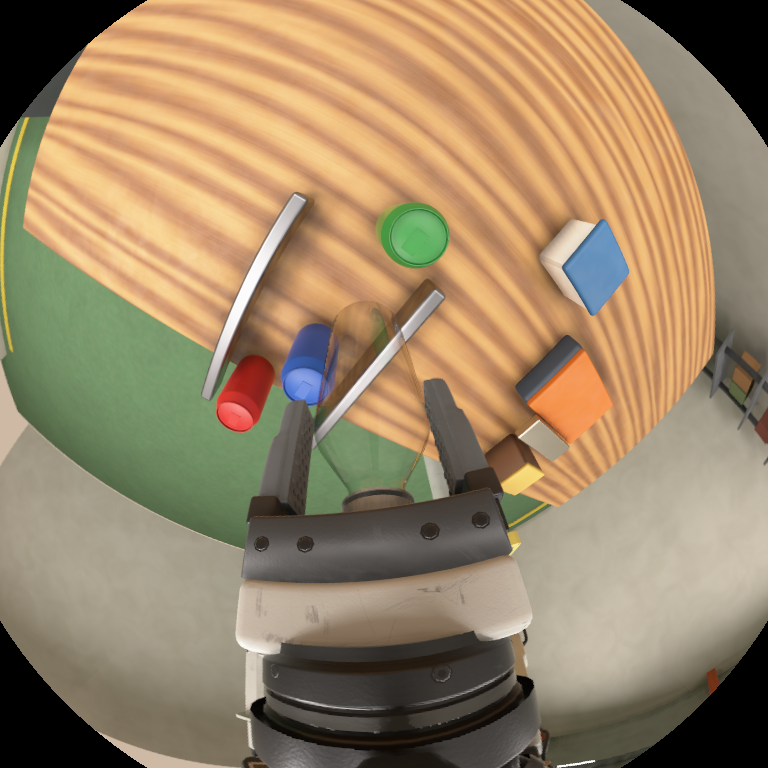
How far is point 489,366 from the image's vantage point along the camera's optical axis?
1.486ft

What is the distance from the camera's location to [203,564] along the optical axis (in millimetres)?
2382

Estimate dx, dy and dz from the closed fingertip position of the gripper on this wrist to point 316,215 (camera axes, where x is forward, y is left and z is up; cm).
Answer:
(16.1, 7.7, 22.2)

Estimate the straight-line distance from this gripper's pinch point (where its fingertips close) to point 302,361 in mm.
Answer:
184

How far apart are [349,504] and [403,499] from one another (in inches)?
0.79

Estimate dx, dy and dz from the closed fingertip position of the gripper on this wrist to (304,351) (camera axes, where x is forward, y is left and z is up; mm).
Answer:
(173, 83, 46)

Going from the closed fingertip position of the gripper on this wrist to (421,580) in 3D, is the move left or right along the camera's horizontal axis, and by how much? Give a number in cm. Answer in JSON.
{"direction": "right", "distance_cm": 1.7}

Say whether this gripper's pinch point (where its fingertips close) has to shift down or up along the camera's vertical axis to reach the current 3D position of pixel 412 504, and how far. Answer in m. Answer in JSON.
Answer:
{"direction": "down", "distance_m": 0.022}

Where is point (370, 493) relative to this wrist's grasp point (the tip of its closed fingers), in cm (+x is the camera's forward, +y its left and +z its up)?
(-3.5, -0.4, -3.1)

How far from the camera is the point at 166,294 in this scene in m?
0.32

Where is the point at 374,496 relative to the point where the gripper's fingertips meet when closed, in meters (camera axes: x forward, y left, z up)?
(-0.038, -0.005, -0.031)

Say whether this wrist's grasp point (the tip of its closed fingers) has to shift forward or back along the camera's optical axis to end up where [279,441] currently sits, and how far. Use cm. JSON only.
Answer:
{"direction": "back", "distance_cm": 2.7}

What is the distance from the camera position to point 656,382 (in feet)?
1.78

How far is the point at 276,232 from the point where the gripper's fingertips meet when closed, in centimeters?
24.1

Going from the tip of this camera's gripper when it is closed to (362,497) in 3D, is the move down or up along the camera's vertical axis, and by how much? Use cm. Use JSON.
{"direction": "down", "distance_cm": 3.2}

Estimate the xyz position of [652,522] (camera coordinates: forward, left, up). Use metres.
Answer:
(1.593, -2.859, -1.475)

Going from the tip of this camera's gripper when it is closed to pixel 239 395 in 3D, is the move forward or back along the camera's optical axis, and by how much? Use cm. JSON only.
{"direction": "forward", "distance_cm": 18.4}

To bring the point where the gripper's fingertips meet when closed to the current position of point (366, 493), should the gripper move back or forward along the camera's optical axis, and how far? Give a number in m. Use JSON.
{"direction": "back", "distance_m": 0.035}
